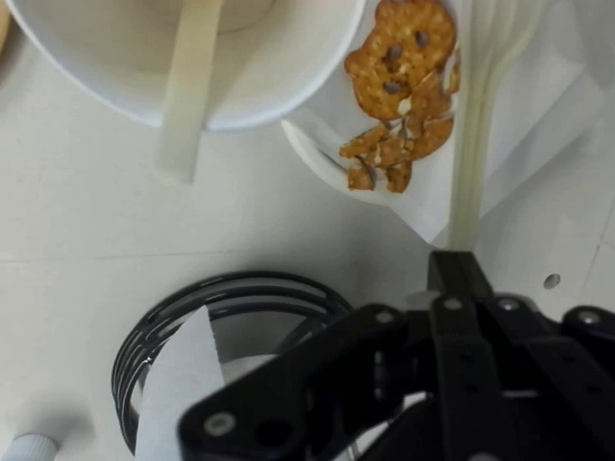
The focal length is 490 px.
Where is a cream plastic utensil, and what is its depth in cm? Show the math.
Location: (187, 90)
Opposite edges: (167, 85), (209, 92)
Apparent size = √((209 - 167)² + (92 - 85)²) = 43 px
Actual size ≈ 1.2 cm
Distance = focal length · actual size / apparent size = 490 · 1.2 / 43 = 13.7 cm
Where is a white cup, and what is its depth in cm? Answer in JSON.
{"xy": [105, 38], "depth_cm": 14.0}
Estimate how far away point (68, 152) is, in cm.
23.5
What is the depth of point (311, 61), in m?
0.15
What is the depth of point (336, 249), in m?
0.30
